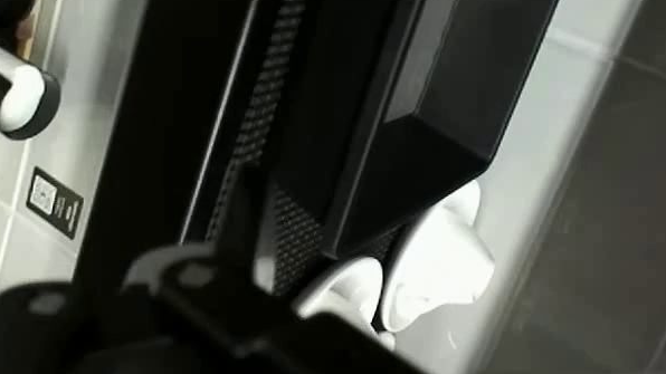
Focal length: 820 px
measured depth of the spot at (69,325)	4 inches
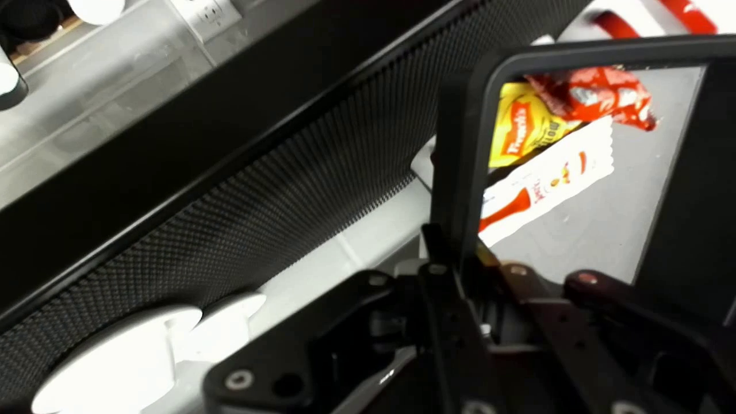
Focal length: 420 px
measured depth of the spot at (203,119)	9 inches
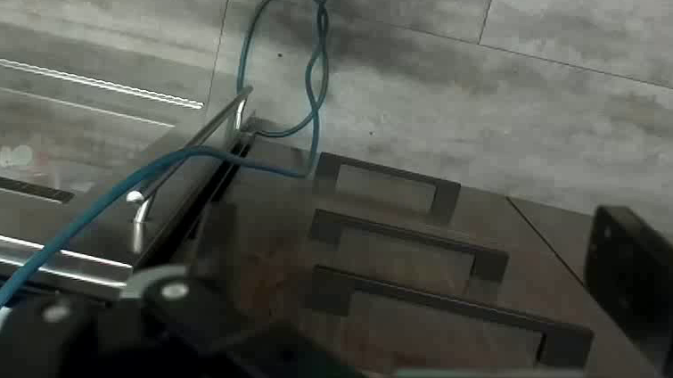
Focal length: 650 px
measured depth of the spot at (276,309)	23 inches
